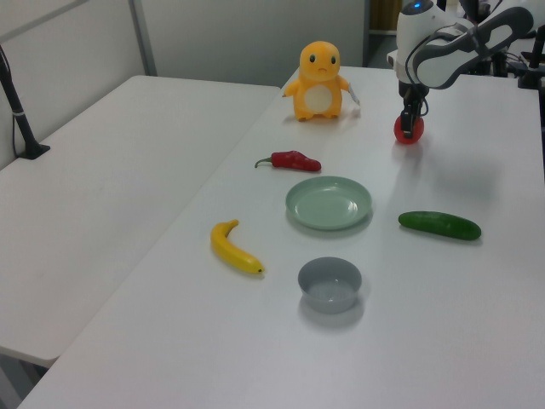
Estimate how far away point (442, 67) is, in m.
1.075
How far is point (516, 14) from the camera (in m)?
0.951
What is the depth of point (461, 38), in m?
1.035
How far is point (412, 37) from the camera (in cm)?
115.8
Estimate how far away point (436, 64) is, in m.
1.077
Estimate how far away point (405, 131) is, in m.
1.363
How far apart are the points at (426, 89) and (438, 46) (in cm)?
20.6
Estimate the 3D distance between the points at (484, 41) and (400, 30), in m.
0.217
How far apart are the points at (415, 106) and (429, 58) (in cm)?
24.9
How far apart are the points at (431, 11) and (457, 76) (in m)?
0.162
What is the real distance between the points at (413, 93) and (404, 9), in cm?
20.8
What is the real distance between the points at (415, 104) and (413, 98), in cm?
3.4
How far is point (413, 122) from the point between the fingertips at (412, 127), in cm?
7.1
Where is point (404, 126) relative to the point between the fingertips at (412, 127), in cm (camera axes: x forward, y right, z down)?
-7.1, -4.1, 0.8
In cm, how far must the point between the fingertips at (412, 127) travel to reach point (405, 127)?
8.4
